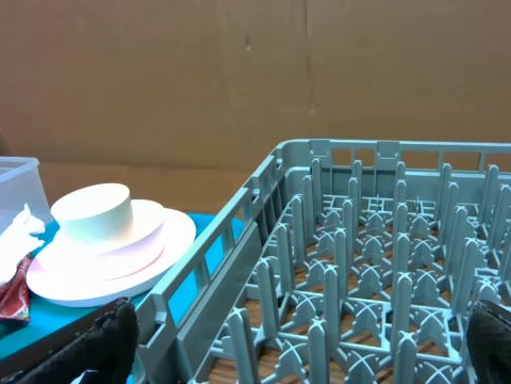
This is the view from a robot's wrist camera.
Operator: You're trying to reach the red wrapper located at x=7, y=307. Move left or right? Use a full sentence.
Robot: For alignment with the red wrapper located at x=7, y=307, the direction of travel is left.
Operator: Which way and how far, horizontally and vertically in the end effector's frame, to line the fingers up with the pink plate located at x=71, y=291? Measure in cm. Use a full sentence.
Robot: The in-plane displacement from the gripper axis to the pink plate located at x=71, y=291 amounts to 23.7 cm to the left and 16.8 cm down.
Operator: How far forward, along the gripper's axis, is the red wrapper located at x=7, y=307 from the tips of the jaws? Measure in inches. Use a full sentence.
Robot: Along the gripper's pointing direction, the red wrapper located at x=7, y=307 lies ahead of the fingertips by 7.1 in.
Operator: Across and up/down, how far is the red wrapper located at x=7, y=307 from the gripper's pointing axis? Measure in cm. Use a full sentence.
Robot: Aligning the claw with the red wrapper located at x=7, y=307 in the gripper's own frame takes 28.5 cm to the left and 16.9 cm down.
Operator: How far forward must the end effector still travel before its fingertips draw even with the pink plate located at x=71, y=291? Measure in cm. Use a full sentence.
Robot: The forward offset of the pink plate located at x=71, y=291 from the gripper's fingertips along the approach axis is 20.3 cm.
